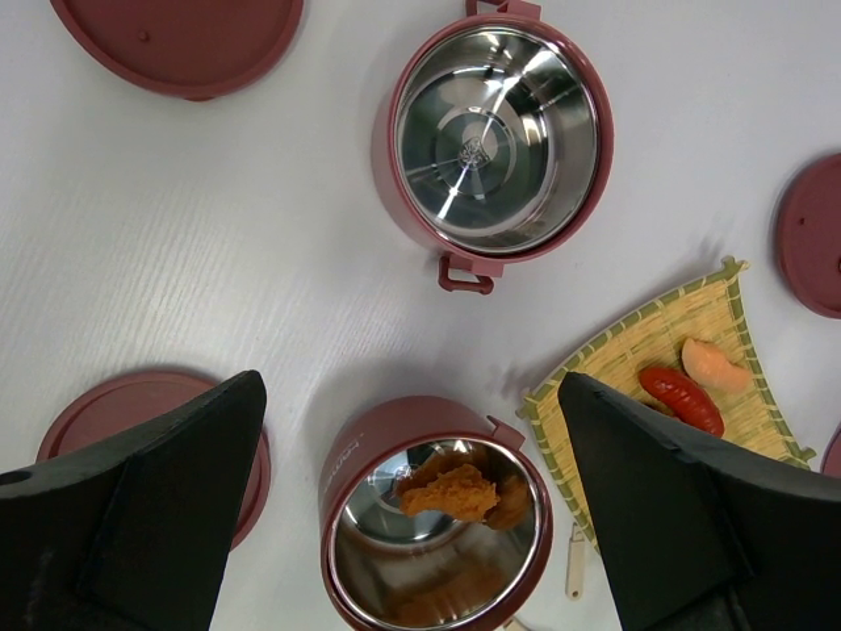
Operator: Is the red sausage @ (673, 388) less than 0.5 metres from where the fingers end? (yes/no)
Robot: yes
